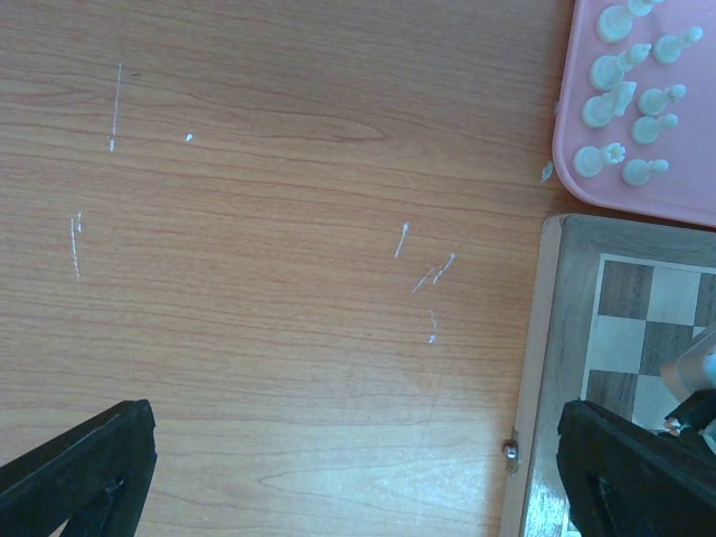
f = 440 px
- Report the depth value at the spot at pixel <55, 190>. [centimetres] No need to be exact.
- 23 cm
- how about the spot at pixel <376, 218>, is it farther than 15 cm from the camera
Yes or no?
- yes
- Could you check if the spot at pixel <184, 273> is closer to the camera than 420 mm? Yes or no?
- yes
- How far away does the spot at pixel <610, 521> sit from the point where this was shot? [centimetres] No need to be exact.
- 8 cm
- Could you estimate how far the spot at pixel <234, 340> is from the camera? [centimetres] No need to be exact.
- 24 cm
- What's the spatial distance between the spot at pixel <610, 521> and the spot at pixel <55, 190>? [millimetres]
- 268 mm
